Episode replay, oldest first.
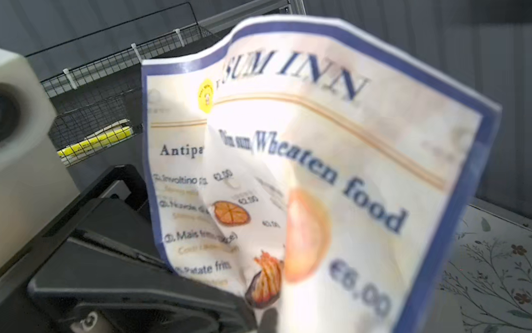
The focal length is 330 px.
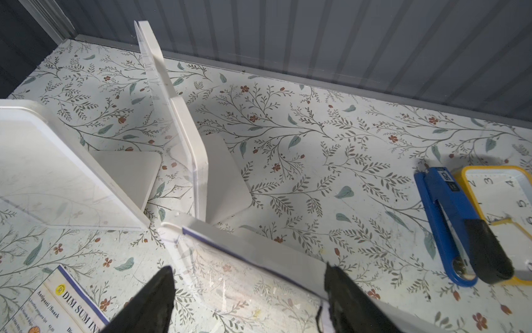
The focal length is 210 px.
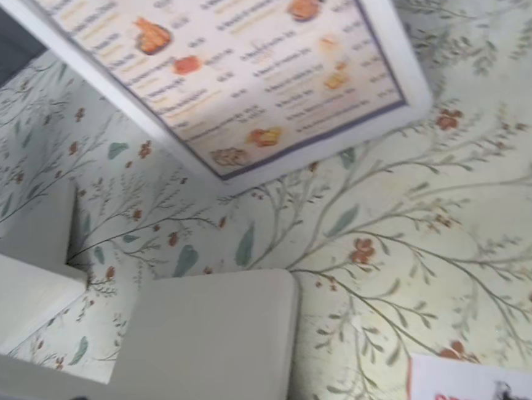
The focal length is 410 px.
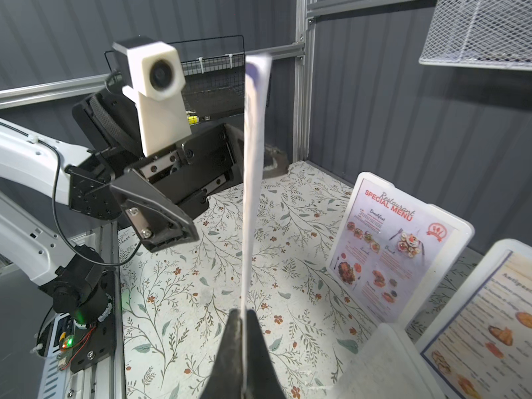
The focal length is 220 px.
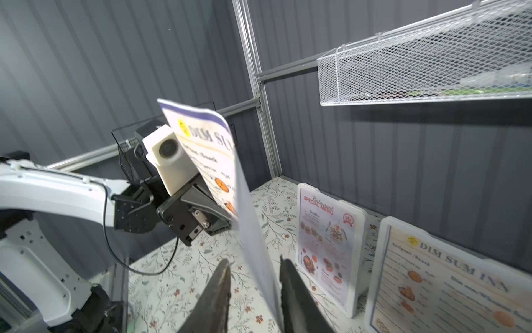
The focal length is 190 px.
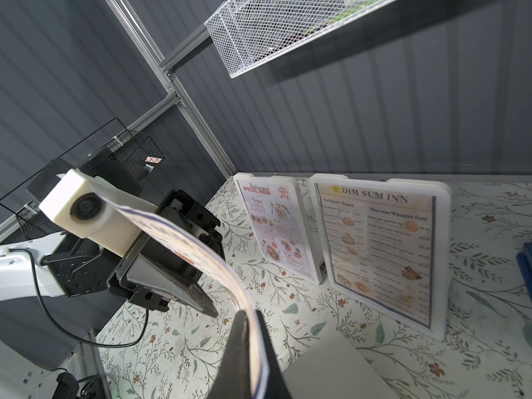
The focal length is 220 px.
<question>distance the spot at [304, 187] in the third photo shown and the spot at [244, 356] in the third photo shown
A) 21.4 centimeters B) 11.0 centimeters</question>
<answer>B</answer>
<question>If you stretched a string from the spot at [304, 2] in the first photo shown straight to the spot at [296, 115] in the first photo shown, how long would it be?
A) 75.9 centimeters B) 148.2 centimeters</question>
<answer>A</answer>
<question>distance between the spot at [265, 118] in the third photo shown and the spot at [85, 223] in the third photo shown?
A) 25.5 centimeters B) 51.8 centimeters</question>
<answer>A</answer>
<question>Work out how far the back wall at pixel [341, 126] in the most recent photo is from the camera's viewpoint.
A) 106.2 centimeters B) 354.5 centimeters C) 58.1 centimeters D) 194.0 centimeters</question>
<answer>C</answer>
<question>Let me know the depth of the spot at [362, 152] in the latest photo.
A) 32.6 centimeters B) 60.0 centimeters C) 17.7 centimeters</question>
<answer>B</answer>
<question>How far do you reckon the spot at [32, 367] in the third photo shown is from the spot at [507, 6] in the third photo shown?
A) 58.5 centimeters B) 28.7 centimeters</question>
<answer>B</answer>
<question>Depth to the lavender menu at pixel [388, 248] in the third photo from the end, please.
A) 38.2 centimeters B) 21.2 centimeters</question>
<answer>A</answer>
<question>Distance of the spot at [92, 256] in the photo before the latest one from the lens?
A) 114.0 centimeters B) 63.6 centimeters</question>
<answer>B</answer>
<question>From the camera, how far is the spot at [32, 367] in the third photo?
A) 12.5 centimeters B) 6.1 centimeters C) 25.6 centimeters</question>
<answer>A</answer>
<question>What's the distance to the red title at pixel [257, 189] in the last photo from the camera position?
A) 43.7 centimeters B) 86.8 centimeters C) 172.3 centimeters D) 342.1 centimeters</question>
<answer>A</answer>
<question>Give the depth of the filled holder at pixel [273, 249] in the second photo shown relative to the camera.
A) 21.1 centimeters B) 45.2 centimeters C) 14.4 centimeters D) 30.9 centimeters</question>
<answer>D</answer>
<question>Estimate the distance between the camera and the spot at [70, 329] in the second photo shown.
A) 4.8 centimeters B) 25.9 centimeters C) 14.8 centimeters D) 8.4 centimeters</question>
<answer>B</answer>
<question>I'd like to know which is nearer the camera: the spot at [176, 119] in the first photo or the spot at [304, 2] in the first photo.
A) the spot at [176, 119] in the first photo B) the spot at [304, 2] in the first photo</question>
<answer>A</answer>
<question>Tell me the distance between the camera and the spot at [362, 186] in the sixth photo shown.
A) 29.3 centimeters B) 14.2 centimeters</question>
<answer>A</answer>
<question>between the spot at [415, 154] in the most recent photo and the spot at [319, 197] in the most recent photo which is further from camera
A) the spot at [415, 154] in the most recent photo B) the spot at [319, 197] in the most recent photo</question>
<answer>A</answer>
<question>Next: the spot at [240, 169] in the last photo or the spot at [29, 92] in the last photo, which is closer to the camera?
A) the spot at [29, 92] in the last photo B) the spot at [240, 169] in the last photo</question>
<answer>A</answer>
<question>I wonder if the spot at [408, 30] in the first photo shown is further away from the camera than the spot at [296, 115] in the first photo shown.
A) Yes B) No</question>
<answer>A</answer>
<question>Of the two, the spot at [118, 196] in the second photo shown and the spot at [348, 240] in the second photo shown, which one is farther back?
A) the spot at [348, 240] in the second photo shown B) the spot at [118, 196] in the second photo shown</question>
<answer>A</answer>
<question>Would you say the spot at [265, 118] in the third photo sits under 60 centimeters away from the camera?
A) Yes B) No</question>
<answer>A</answer>
